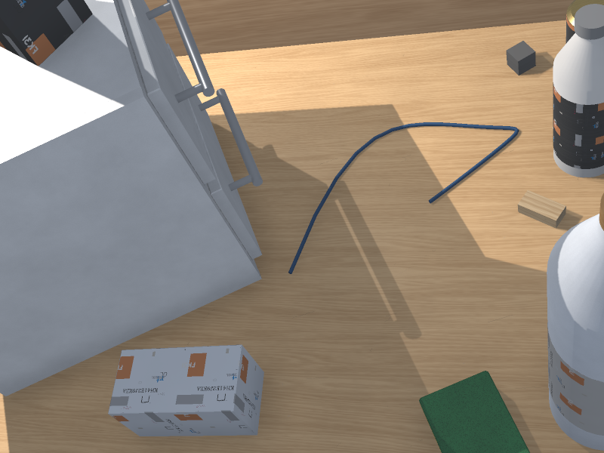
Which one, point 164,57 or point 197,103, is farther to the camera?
point 197,103

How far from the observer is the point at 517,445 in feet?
2.108

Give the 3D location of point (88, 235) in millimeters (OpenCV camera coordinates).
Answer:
(-194, 9, 692)

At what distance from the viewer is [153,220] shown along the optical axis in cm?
70.6

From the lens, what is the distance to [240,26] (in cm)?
137.8

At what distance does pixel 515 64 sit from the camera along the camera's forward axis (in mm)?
883

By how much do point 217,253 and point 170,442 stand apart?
0.634 ft

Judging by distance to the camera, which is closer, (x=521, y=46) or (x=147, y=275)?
(x=147, y=275)

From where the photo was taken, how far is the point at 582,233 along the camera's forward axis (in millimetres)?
462

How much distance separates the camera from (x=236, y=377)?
698mm

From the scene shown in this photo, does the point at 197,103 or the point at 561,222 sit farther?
the point at 197,103

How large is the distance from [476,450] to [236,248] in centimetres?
30.3

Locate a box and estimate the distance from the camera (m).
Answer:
[188,391], 0.704 m

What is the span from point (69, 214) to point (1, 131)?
0.090 metres

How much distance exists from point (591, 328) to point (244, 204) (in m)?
0.503

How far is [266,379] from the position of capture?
76.7cm

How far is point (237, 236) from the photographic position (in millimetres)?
798

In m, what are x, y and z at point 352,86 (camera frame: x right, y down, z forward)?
(0.063, -0.175, 0.953)
